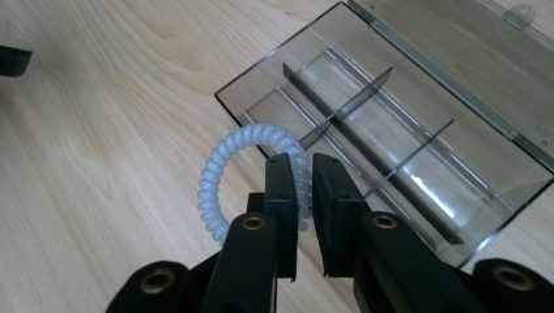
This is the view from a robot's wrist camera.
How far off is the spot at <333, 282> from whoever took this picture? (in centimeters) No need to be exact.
Approximately 20 centimeters
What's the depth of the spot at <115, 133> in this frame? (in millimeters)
Approximately 255 millimeters
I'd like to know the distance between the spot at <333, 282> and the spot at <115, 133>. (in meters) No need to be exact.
Approximately 0.22 meters
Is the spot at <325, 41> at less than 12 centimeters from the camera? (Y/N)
N
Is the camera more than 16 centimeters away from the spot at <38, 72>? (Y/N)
Y
